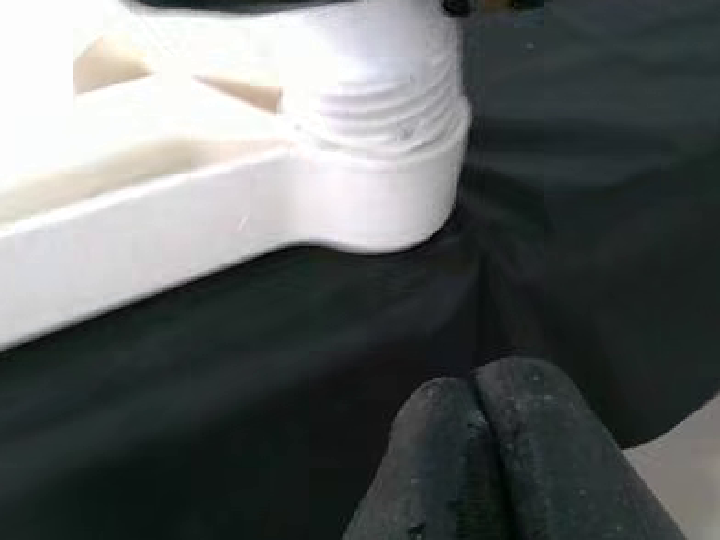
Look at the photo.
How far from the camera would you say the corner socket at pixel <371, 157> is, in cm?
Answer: About 23.8 cm.
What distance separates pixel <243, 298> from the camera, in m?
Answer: About 0.242 m.
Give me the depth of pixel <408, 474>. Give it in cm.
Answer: About 7.2 cm.
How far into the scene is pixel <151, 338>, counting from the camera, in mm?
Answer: About 230 mm.
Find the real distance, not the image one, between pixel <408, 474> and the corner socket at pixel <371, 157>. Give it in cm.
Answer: About 17.5 cm.
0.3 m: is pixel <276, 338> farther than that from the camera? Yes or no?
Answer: No.
